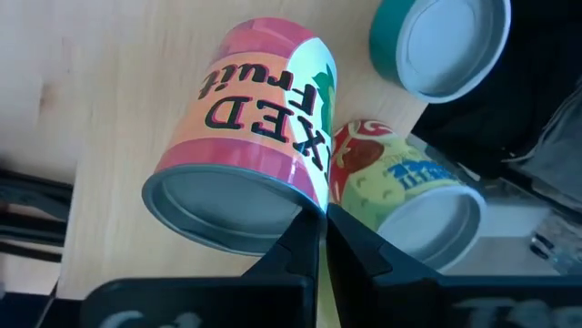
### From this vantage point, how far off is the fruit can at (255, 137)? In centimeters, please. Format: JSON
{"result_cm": 8.9}

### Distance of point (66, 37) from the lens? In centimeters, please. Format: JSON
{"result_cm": 25.5}

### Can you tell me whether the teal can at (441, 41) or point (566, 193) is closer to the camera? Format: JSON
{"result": "teal can at (441, 41)"}

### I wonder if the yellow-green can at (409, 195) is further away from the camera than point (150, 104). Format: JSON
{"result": false}

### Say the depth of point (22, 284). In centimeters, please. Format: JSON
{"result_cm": 39.6}

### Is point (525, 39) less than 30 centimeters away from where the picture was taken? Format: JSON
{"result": false}

